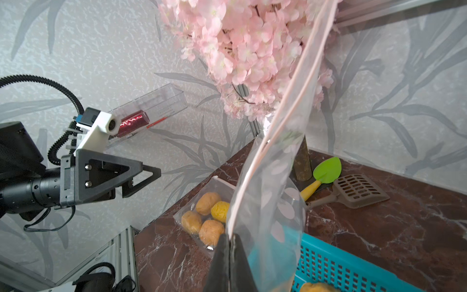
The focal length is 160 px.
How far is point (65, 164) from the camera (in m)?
0.224
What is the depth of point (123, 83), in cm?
56.7
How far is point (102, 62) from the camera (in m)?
0.525
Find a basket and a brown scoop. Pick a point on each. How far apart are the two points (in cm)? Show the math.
Basket: at (328, 265), depth ≈ 28.9 cm
Brown scoop: at (355, 192), depth ≈ 42.5 cm
Offset across the image ≈ 17.7 cm
Depth offset = 42.5 - 28.9 = 13.6 cm
Straight-line distance = √(offset across the image² + depth offset²) = √(17.7² + 13.6²) = 22.3 cm
